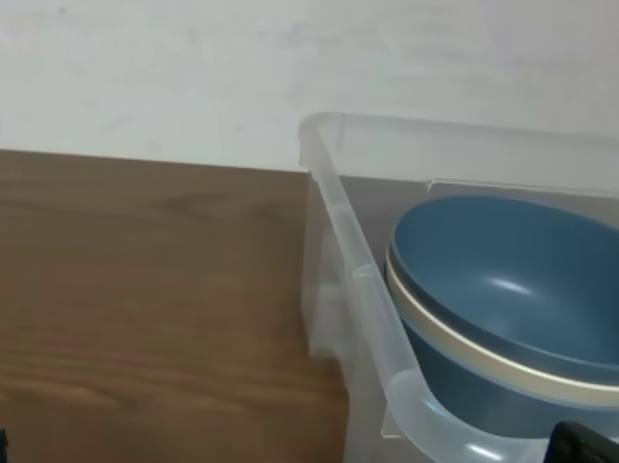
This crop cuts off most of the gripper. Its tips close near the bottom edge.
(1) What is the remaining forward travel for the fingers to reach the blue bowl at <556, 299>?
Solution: 0.232m
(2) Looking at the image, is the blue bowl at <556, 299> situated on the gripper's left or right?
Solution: right
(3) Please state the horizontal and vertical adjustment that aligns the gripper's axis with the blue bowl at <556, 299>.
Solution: right 0.183m, then down 0.105m
